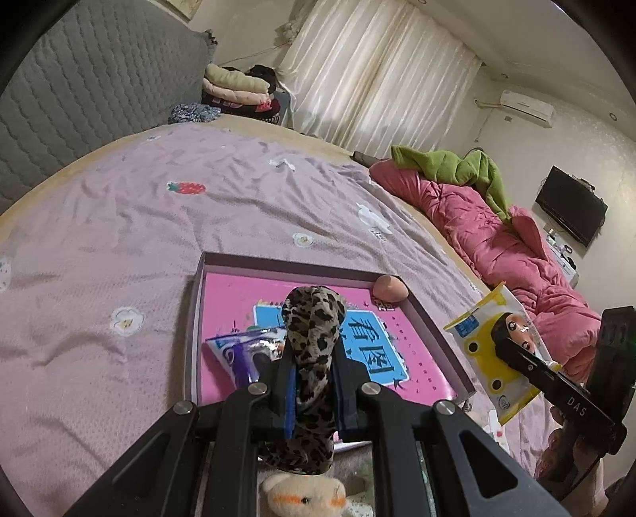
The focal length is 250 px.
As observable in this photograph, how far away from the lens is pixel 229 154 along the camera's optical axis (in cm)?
56.9

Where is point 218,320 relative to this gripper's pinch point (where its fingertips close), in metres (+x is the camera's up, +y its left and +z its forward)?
(-0.008, 0.098, 0.101)

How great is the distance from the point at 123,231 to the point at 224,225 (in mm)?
159

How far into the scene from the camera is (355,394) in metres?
0.077

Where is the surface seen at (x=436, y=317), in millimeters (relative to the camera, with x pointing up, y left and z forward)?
(-68, -207, 378)

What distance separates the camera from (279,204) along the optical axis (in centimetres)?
45.5

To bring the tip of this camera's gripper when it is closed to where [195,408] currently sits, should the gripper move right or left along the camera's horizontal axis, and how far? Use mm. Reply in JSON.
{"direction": "left", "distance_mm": 39}

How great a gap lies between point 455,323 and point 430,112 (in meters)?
3.210

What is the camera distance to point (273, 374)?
0.088 meters

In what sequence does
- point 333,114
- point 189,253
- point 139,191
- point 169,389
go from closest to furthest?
point 169,389, point 189,253, point 139,191, point 333,114

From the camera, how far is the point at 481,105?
2.118 m

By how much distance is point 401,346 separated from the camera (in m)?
0.297

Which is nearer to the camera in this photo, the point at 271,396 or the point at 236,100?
the point at 271,396

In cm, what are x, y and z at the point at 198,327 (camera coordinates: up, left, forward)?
(-4.7, 11.0, 20.8)

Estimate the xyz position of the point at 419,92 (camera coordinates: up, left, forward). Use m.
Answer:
(2.196, -1.230, 2.079)

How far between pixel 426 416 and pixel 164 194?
1.478ft

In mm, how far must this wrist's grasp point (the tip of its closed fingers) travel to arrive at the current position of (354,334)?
166

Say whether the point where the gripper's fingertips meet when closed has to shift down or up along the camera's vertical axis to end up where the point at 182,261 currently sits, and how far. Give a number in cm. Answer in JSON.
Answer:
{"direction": "up", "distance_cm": 5.5}

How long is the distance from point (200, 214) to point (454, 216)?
0.888 meters

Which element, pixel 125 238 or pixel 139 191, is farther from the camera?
pixel 139 191

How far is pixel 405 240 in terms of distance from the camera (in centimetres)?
58.1

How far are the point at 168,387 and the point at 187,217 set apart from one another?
0.856ft

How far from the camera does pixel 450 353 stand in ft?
0.904

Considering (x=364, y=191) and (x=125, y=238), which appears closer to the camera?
(x=125, y=238)

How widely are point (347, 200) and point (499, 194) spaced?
82.4cm

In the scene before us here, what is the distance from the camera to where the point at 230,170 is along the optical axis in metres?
0.499

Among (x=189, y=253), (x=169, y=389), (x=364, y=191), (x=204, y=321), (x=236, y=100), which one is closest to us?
(x=169, y=389)
